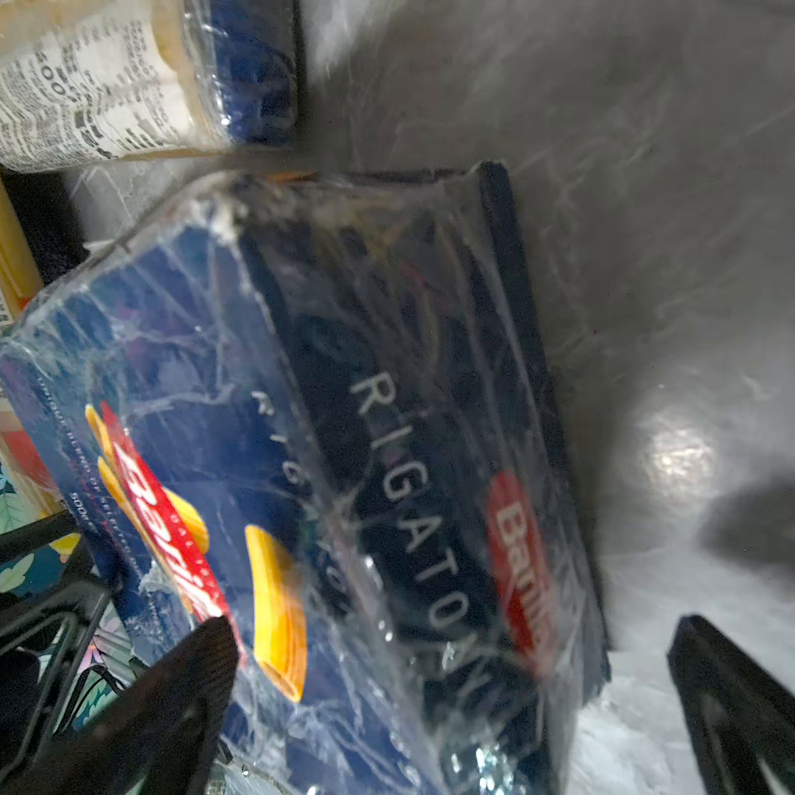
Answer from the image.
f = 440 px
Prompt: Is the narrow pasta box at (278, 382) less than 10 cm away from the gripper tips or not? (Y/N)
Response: Y

